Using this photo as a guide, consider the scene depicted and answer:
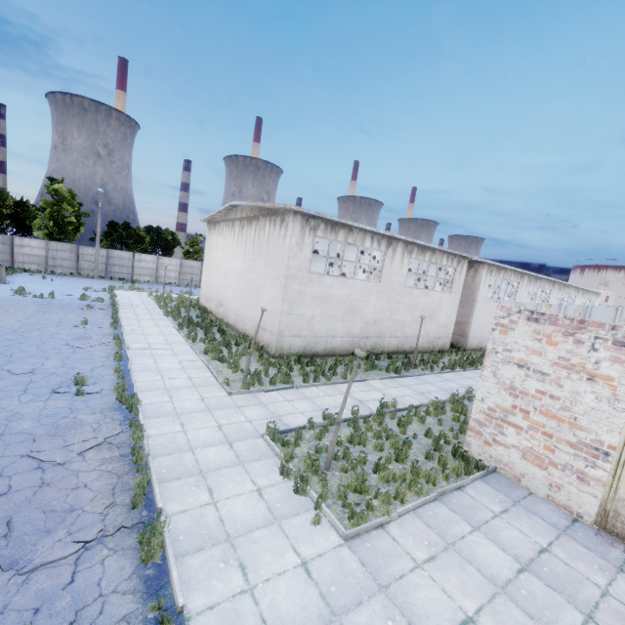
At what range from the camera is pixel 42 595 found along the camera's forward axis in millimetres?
4492

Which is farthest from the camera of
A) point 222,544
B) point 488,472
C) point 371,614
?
point 488,472

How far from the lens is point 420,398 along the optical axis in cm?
1458

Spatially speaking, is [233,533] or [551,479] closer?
[233,533]

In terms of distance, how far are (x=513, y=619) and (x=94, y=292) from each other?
34101 millimetres

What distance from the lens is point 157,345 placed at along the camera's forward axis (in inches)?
645

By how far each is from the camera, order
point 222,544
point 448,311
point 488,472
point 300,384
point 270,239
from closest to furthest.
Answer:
point 222,544
point 488,472
point 300,384
point 270,239
point 448,311

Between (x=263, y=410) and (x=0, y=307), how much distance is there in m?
19.5

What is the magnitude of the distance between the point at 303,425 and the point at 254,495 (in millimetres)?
3351

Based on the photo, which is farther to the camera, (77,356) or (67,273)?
(67,273)

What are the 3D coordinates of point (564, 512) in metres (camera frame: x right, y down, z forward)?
(6.53, 5.17, 8.09)

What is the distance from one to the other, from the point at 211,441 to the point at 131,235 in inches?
1680

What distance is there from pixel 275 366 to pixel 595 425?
470 inches

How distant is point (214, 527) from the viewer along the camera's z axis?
6031mm

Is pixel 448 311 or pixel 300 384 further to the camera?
pixel 448 311

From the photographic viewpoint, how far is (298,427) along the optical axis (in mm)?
10039

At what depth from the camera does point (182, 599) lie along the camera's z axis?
4586 mm

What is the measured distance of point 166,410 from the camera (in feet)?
33.0

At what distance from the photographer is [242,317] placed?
21.1 meters

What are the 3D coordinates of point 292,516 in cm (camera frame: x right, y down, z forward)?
(-42, 430, 660)

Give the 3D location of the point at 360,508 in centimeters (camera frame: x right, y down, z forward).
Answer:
(110, 446, 712)

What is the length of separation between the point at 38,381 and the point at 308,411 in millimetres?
9335

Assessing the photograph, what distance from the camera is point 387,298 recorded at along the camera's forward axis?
2100cm
